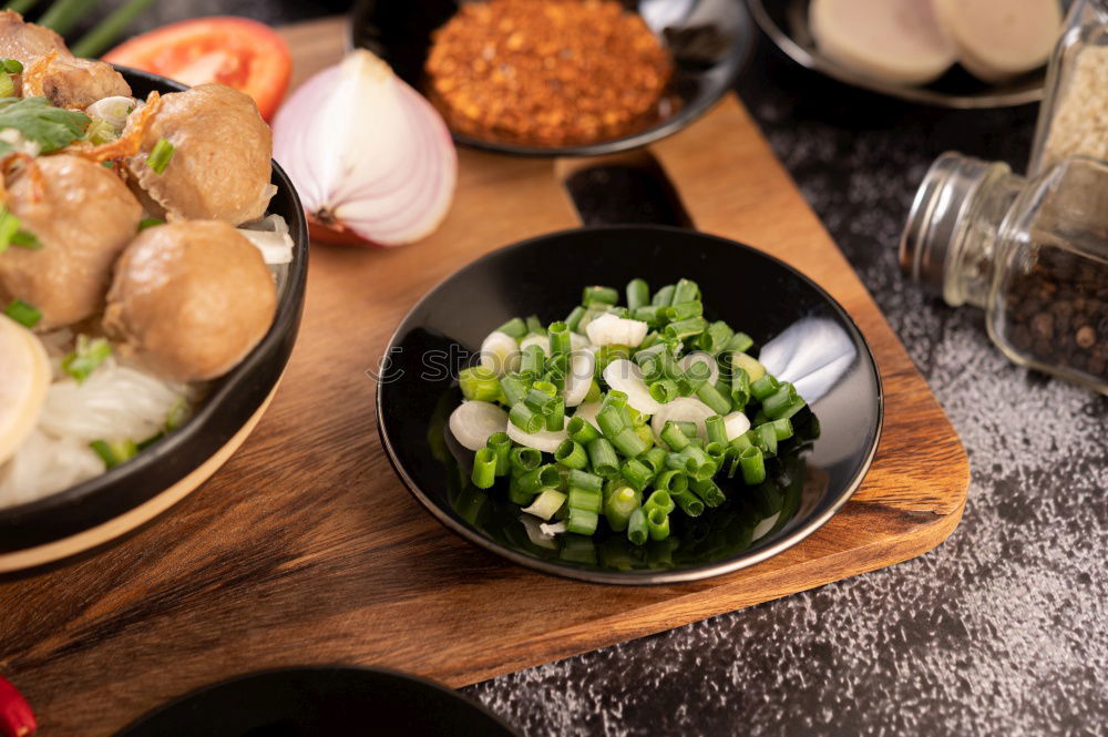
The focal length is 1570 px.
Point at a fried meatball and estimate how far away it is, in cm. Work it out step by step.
Pixel: (190, 300)
Endpoints: (108, 334), (265, 267)
Size in pixels = sqrt((265 - 108)^2 + (334 - 267)^2) = 171 px
True size ≈ 3.7 cm
Distance = focal length * true size / size in pixels = 1570 * 3.7 / 171 = 34.0 cm
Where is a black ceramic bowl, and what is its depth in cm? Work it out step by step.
Pixel: (554, 297)
Endpoints: (381, 377), (878, 421)
Size in pixels = sqrt((878 - 381)^2 + (421 - 377)^2) = 499 px
True size ≈ 12.9 cm
Distance = focal length * true size / size in pixels = 1570 * 12.9 / 499 = 40.6 cm
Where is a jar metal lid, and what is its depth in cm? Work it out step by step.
Pixel: (941, 218)
Endpoints: (919, 284), (963, 155)
Size in pixels = sqrt((963 - 919)^2 + (284 - 155)^2) = 136 px
True size ≈ 3.9 cm
Distance = focal length * true size / size in pixels = 1570 * 3.9 / 136 = 45.0 cm
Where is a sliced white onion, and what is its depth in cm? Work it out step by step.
Pixel: (367, 153)
Endpoints: (311, 78), (424, 235)
Size in pixels = sqrt((424 - 311)^2 + (235 - 78)^2) = 193 px
True size ≈ 5.7 cm
Distance = focal length * true size / size in pixels = 1570 * 5.7 / 193 = 46.4 cm
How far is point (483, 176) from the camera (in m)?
0.49
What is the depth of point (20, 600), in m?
0.39
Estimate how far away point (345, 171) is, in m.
0.45
